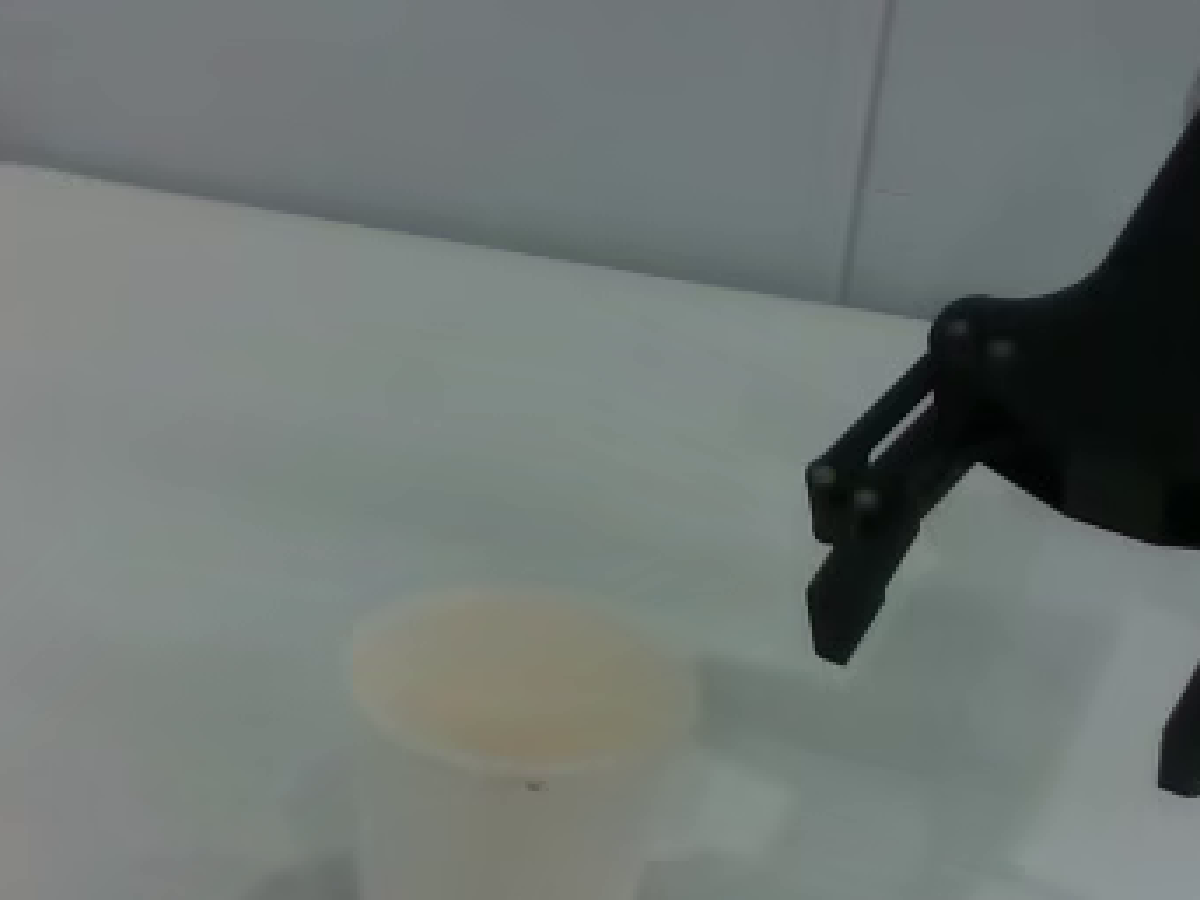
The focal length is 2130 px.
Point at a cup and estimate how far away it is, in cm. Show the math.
Position in the image: (526, 726)
Edges: (362, 824), (648, 824)
Apparent size = 648 − 362 = 286 px
Physical size ≈ 5.7 cm
Distance = focal length × physical size / apparent size = 2130 × 5.7 / 286 = 42.5 cm
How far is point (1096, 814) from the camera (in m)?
0.565
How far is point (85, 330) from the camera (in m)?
0.756
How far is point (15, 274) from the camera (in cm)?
79.4
